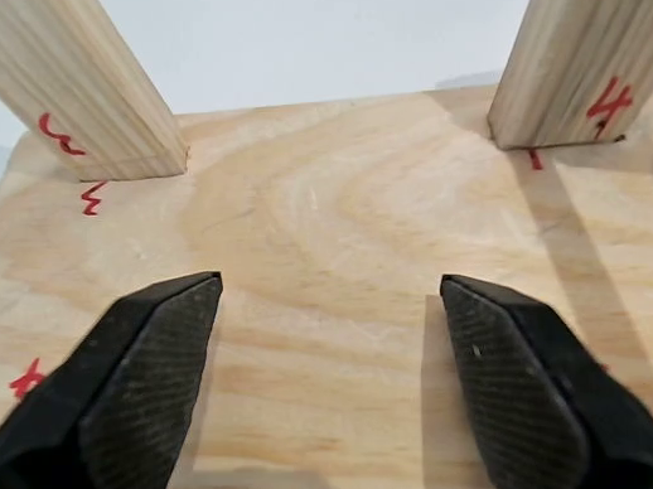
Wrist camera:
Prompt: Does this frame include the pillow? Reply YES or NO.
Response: NO

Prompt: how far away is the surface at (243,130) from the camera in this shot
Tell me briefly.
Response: In camera coordinates, the surface at (243,130) has a depth of 145 mm.

